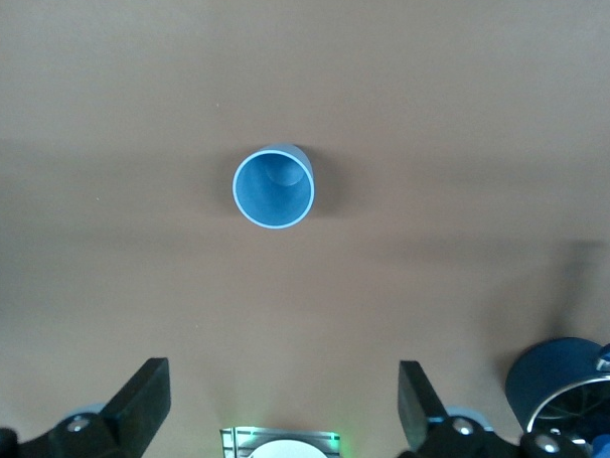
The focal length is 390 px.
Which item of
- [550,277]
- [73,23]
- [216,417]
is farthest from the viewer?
[216,417]

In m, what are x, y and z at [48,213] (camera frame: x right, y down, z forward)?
(-0.336, -0.020, 0.514)

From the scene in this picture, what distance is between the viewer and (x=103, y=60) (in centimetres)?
43.8

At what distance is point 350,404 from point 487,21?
0.546 m

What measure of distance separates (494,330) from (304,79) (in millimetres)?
423

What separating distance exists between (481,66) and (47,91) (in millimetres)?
492

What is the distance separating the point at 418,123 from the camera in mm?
441

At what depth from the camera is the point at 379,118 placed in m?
0.442

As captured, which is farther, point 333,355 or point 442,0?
point 333,355

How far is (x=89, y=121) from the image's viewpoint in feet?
1.525

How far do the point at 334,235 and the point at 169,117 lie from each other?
0.244 metres

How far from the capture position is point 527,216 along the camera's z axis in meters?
0.473

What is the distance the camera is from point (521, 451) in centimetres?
9.7

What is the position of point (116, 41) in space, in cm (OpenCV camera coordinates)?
(-20.8, -20.7, 43.0)

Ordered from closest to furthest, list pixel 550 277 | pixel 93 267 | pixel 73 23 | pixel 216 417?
pixel 73 23 < pixel 550 277 < pixel 93 267 < pixel 216 417

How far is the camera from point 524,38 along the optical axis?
1.316 feet

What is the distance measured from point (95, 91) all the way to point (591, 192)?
1.963 feet

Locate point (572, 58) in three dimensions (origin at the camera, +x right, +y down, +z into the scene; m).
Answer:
(0.285, -0.182, 0.405)

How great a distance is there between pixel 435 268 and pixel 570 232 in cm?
17.1

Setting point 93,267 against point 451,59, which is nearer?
point 451,59

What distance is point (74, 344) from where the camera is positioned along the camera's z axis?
1.952ft

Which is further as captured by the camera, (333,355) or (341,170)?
(333,355)

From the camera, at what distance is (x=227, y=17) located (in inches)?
16.27
